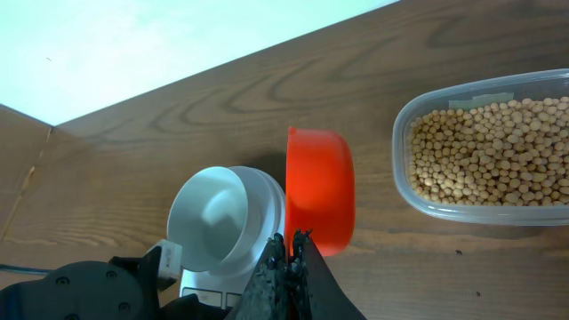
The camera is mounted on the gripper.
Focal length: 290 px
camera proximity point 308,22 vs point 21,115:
point 308,22
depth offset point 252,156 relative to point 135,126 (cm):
-20.5
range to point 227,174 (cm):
34.1
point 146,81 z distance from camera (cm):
63.0
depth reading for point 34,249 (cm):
65.7
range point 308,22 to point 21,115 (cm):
88.1
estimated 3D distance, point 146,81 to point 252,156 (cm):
35.8
